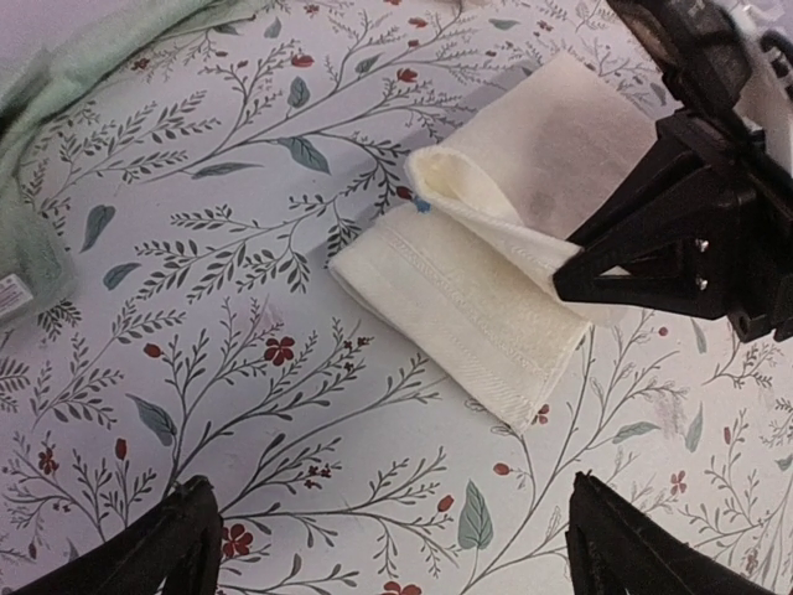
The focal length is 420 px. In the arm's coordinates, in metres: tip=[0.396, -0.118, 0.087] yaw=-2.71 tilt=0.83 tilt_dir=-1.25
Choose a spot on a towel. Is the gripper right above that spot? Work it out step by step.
Towel: pixel (459, 275)
Spot straight below the gripper: (371, 481)
Offset right in the picture ≈ 0.040 m
Offset up in the picture ≈ 0.093 m
Picture right, in the arm's axes = (cos(yaw), sin(yaw)) = (cos(-2.71), sin(-2.71)) = (-0.908, -0.418)
Picture up, in the arm's axes = (-sin(yaw), cos(yaw)) = (0.418, -0.908)
Move = offset right · picture right + offset up · picture up = 0.040 · (-0.908, -0.418) + 0.093 · (0.418, -0.908) = (0.003, -0.101) m
Target = tip + move = (0.396, -0.118) + (0.003, -0.101) = (0.399, -0.219) m
Distance to move = √(0.003² + (-0.101)²) = 0.101 m
Lined up (within 0.02 m)? 0.101 ≥ 0.02, so no
